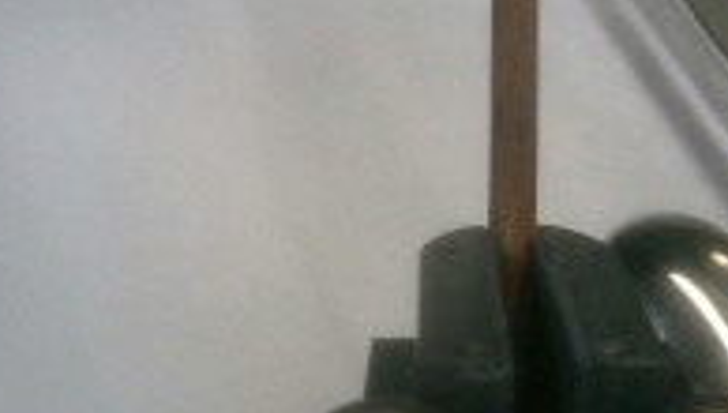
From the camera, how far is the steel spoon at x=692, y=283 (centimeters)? 19.0
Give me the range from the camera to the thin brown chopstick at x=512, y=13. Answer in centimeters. 8.9
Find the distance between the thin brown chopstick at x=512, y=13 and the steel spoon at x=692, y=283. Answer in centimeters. 12.5
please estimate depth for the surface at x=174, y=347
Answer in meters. 0.202
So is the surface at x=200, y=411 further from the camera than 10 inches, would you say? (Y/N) N.
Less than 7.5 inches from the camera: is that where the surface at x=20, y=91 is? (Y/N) N.
